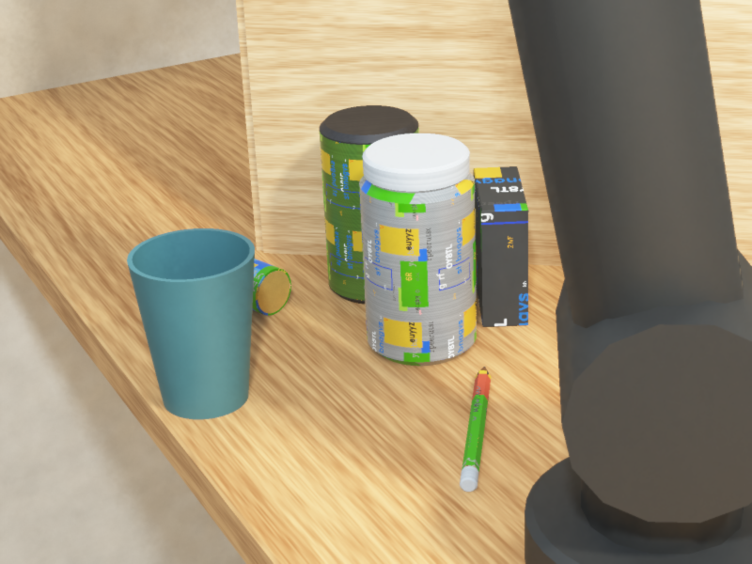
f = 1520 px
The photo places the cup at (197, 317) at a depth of 34 inches.
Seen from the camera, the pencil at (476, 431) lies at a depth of 34 inches.
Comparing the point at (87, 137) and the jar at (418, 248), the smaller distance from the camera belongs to the jar at (418, 248).
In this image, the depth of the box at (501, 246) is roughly 38 inches.
